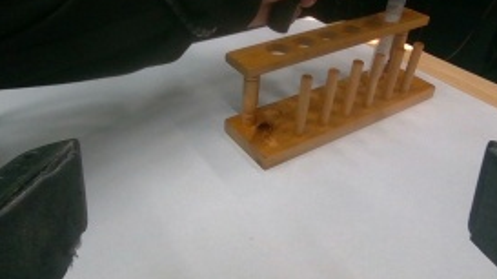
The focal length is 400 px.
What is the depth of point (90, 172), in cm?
33.9
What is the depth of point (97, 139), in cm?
37.6
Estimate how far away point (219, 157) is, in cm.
35.7
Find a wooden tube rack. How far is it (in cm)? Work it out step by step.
Pixel: (283, 128)
Opposite edges: (315, 30), (344, 136)
Apparent span = √((344 - 315)² + (136 - 30)²) = 110 px
Physical span ≈ 10.4 cm
Distance = focal length · physical span / apparent span = 400 · 10.4 / 110 = 37.8 cm
